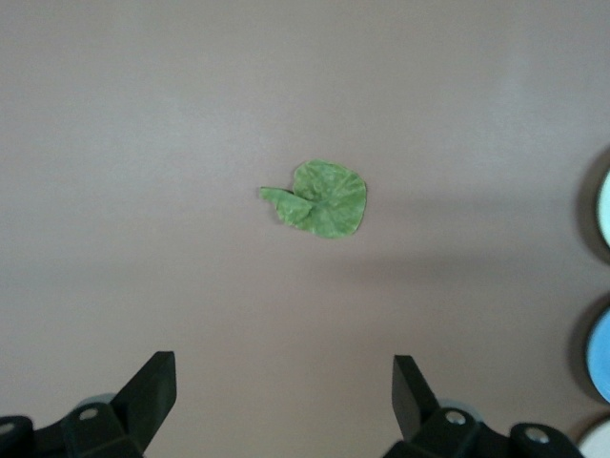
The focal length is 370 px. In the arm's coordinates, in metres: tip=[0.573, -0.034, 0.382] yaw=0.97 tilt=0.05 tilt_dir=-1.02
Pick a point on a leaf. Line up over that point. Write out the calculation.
Leaf: at (327, 202)
Spot straight below the gripper: (306, 242)
Error right in the picture: about 0.030 m
Error up in the picture: about 0.057 m
Picture right, in the arm's axes = (cos(yaw), sin(yaw)) = (cos(0.97), sin(0.97)) = (0.565, 0.825)
Picture up, in the arm's axes = (-sin(yaw), cos(yaw)) = (-0.825, 0.565)
Move = error right * picture right + error up * picture up = 0.030 * (0.565, 0.825) + 0.057 * (-0.825, 0.565) = (-0.030, 0.057) m
Goal = tip + move = (0.573, -0.034) + (-0.030, 0.057) = (0.543, 0.023) m
Distance to move = sqrt((-0.030)^2 + 0.057^2) = 0.064 m
Lined up before moving (within 0.02 m)? 0.064 >= 0.02, so no
